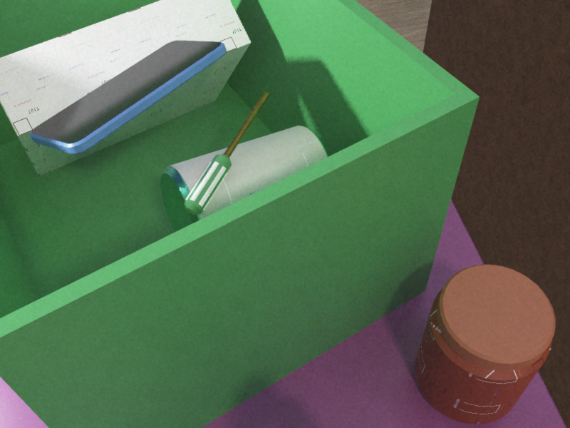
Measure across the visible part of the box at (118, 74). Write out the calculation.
Real span ≈ 20.7 cm
Edge pixels: (10, 120), (241, 22)
Apparent span = √((241 − 10)² + (120 − 22)²) = 251 px
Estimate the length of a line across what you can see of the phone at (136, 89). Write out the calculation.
Real span ≈ 14.9 cm
Edge pixels: (48, 146), (214, 41)
Apparent span = √((214 − 48)² + (146 − 41)²) = 196 px
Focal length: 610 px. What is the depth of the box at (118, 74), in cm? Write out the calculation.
Distance from the camera = focal length × real span / apparent span = 610 × 20.7 / 251 = 50.3 cm
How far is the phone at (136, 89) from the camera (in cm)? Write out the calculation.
Distance from the camera = focal length × real span / apparent span = 610 × 14.9 / 196 = 46.4 cm
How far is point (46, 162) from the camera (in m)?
0.592
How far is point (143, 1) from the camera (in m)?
0.642
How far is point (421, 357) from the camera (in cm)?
45.7
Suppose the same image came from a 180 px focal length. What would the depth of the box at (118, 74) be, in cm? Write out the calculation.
Distance from the camera = focal length × real span / apparent span = 180 × 20.7 / 251 = 14.8 cm
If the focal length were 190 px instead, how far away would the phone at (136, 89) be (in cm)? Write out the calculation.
Distance from the camera = focal length × real span / apparent span = 190 × 14.9 / 196 = 14.4 cm
